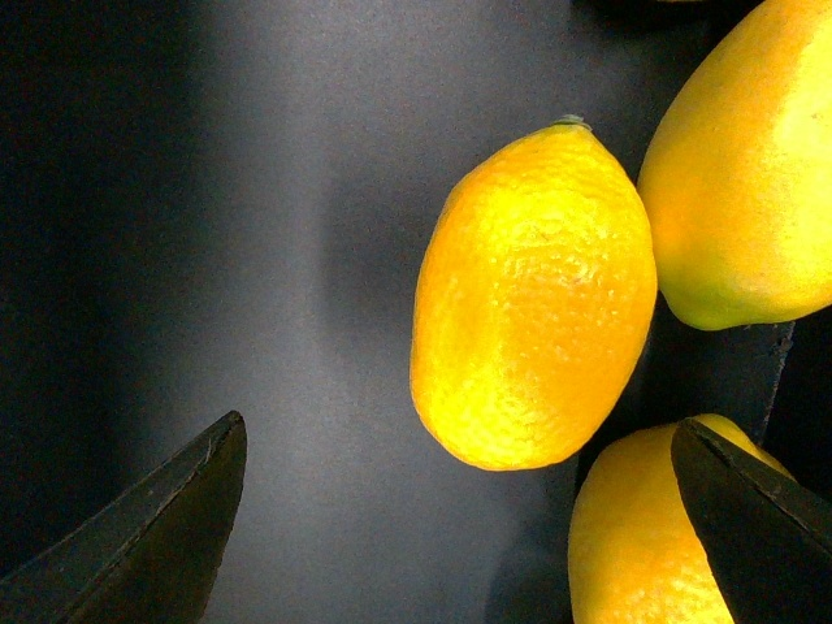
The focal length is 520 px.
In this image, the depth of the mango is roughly 10.0 cm.
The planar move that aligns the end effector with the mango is 5.6 cm to the right and 4.5 cm up.
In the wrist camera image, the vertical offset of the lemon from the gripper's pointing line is 2.2 cm up.
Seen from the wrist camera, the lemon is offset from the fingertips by 1.5 cm to the right.
